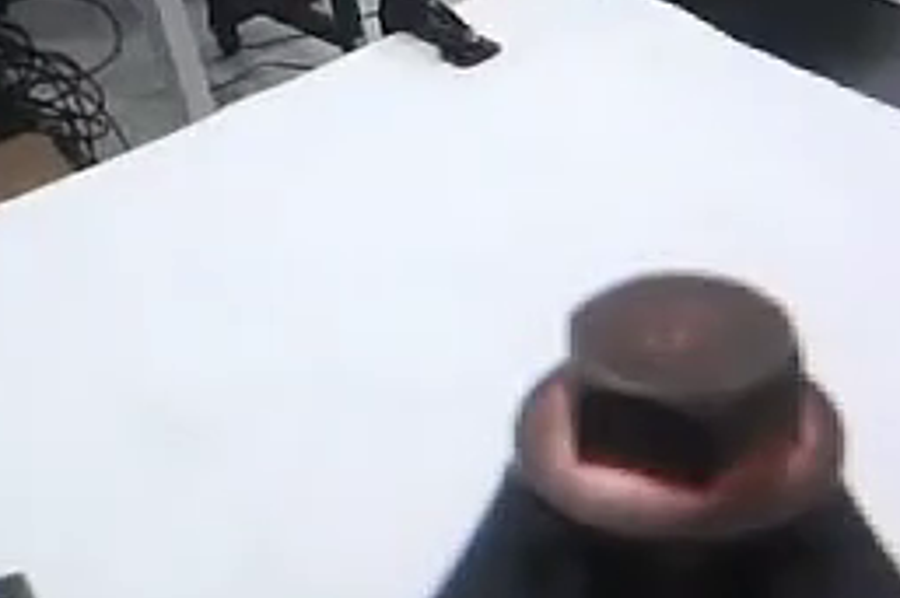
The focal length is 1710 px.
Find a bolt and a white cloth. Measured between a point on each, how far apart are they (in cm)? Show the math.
Bolt: pixel (688, 379), depth ≈ 10.3 cm
White cloth: pixel (204, 382), depth ≈ 58.1 cm
Offset in the image plane ≈ 17.8 cm
Depth offset = 58.1 − 10.3 = 47.8 cm
Straight-line distance = √(offset in the image plane² + depth offset²) = √(17.8² + 47.8²) = 51.0 cm
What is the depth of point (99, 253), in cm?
66.1
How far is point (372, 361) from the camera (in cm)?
57.8
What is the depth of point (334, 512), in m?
0.514
